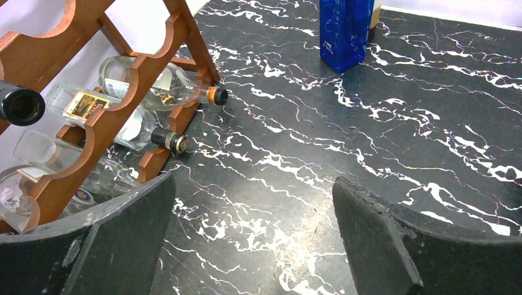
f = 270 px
Q: how far are the fingertips from the wine bottle located at (22, 109) (millimeters)? Roughly is fine.
187 mm
How far must the jaws travel forward to reach the level of the brown wooden wine rack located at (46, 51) (millimeters)? Roughly is fine.
152 mm
In the direction the gripper is pointing, how far off is the blue bottle located at (345, 15) (millimeters)? Roughly is fine.
313 mm
gripper has to go left to reach the brown wooden wine rack? Return a boolean.
true
